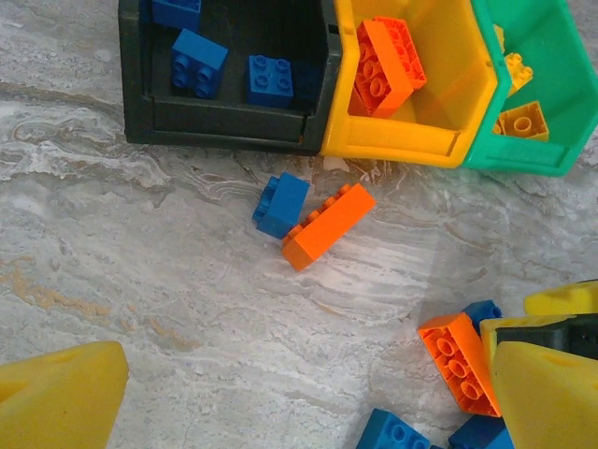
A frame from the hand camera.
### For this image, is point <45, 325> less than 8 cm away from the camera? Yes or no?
No.

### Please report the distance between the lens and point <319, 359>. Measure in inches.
9.2 in.

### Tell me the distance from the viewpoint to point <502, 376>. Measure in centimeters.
8.9 cm.

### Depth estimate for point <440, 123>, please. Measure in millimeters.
297 mm.

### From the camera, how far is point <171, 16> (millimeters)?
256 mm.

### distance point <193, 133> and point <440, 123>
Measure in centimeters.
19.6 cm.

